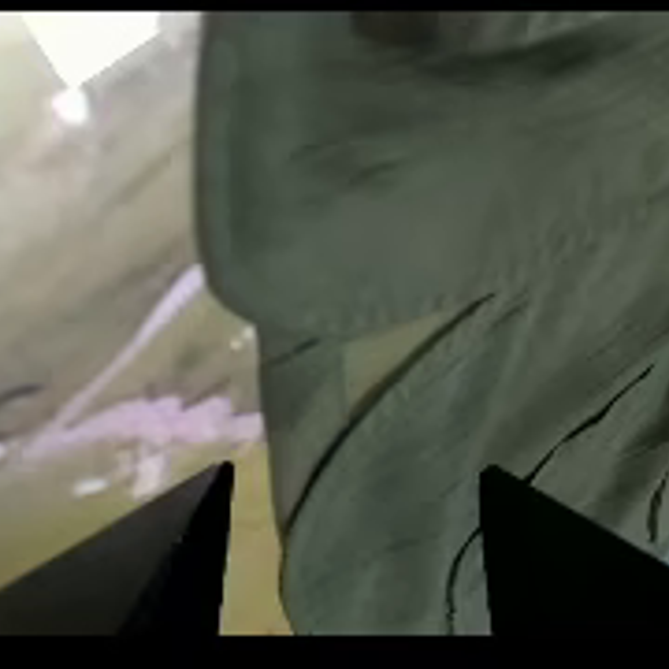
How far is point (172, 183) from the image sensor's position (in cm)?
13.2

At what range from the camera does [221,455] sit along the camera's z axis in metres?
0.174

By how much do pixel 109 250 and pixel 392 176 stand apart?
5.5 cm

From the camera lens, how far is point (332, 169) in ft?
0.497

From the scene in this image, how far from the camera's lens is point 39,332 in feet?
0.431

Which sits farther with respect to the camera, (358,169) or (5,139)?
(358,169)

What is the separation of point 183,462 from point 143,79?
0.075m

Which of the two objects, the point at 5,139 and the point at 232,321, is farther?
the point at 232,321

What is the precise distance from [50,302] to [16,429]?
0.074 feet

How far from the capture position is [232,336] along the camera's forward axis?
158mm

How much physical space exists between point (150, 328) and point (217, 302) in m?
0.013

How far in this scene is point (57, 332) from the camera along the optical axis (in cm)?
13.4

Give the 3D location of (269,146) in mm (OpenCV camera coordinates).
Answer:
(-10, -30, 140)

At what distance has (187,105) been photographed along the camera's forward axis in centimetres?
12.7

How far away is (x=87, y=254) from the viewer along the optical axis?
5.10 inches

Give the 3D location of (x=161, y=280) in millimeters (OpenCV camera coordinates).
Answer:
(-27, -9, 141)

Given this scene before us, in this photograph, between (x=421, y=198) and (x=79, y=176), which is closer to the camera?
(x=79, y=176)

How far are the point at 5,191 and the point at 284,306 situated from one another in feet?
0.194

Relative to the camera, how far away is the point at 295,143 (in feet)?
0.470

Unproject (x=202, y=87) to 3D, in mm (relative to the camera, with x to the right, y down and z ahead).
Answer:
(-19, -35, 127)

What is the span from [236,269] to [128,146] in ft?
0.106
